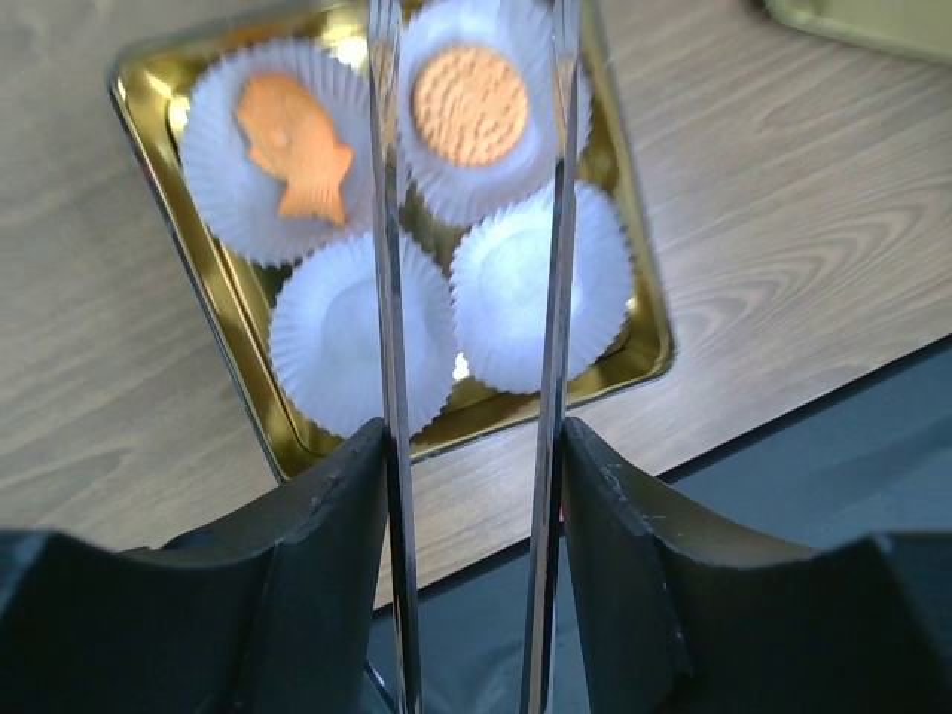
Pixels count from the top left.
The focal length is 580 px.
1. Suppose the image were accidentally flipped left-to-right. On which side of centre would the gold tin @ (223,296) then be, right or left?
right
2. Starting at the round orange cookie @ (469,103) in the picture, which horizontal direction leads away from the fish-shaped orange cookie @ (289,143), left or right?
right
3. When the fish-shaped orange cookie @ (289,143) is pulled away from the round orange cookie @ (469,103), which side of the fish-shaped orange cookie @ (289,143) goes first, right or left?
left
